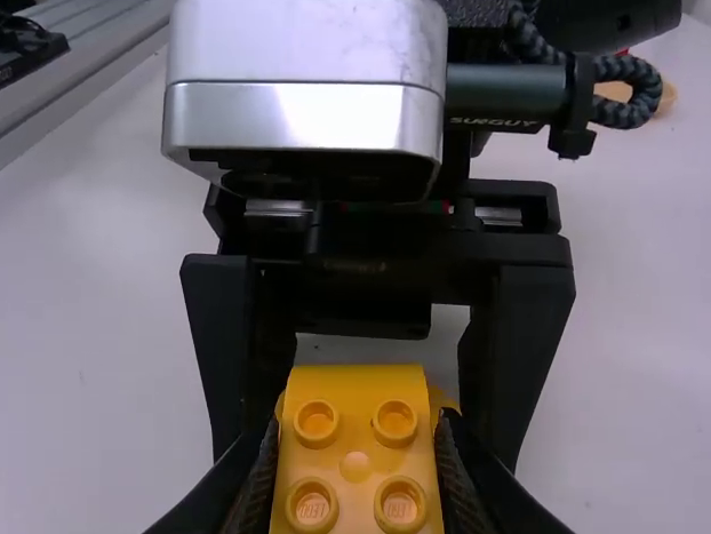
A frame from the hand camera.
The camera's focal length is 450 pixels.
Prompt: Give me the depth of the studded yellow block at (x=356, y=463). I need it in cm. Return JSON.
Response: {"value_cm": 8.7}

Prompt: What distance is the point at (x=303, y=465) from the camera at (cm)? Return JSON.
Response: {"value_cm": 8.7}

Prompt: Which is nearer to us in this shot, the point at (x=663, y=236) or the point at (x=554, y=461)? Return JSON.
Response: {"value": "point at (x=554, y=461)"}

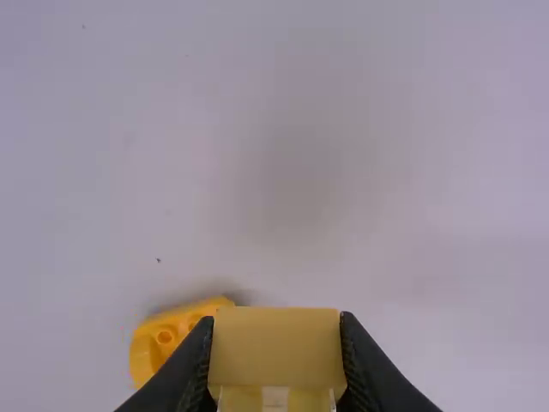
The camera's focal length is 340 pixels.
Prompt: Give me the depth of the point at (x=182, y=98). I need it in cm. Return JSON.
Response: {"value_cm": 16.3}

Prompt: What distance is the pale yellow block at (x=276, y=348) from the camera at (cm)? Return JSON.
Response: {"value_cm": 8.0}

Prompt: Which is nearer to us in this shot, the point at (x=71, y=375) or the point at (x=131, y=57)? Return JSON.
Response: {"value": "point at (x=131, y=57)"}

